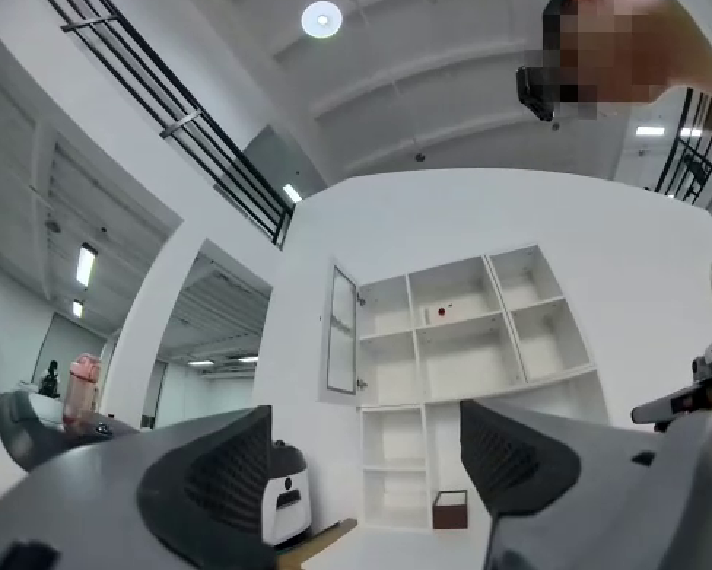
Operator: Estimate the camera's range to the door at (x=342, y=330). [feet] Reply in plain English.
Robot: 3.1 ft or so.
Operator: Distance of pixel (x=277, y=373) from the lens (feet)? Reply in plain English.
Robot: The camera is 4.9 ft from pixel (x=277, y=373).
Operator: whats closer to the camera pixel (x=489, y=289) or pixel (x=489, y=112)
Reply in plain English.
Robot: Pixel (x=489, y=289), it seems.
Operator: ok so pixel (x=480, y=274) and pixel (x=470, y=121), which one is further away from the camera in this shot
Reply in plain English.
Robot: It would be pixel (x=470, y=121).
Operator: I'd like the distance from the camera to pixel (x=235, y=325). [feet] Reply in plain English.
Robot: The depth is 10.7 ft.
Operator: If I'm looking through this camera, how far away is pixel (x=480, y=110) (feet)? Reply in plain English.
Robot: The depth is 11.2 ft.
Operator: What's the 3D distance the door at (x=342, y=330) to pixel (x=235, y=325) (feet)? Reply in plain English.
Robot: 9.9 ft or so.
